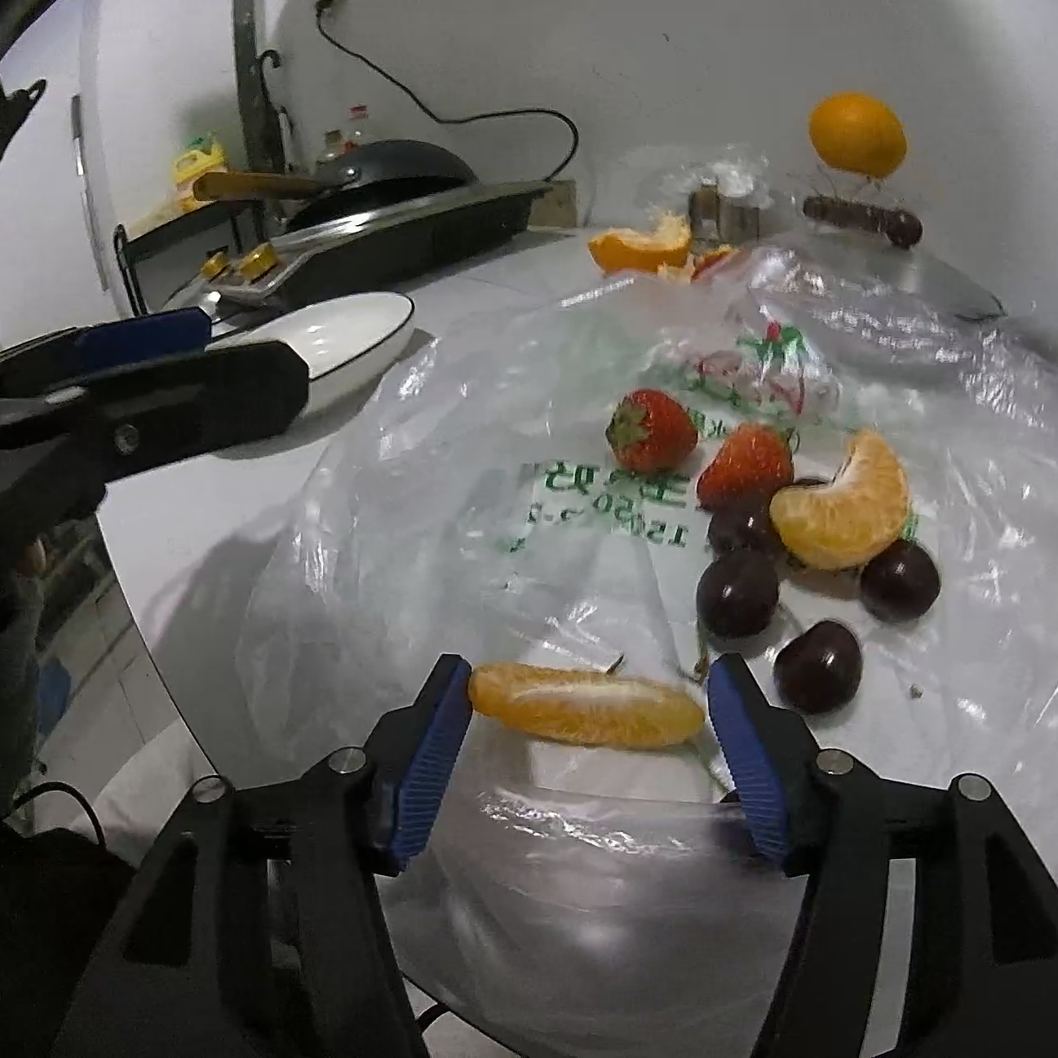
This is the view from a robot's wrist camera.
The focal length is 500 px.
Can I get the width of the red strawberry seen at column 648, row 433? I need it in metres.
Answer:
About 0.035 m.
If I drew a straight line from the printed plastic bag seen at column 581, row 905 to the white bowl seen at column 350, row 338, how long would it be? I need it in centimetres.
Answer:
Roughly 38.7 cm.
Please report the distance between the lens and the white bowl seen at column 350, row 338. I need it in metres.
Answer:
Maybe 0.338 m.
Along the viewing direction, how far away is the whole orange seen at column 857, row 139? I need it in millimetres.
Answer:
I'd estimate 291 mm.
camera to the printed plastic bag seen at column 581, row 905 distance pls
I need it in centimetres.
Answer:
Its depth is about 9.7 cm.
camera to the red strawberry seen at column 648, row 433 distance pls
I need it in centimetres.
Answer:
I'd say 19.2 cm.
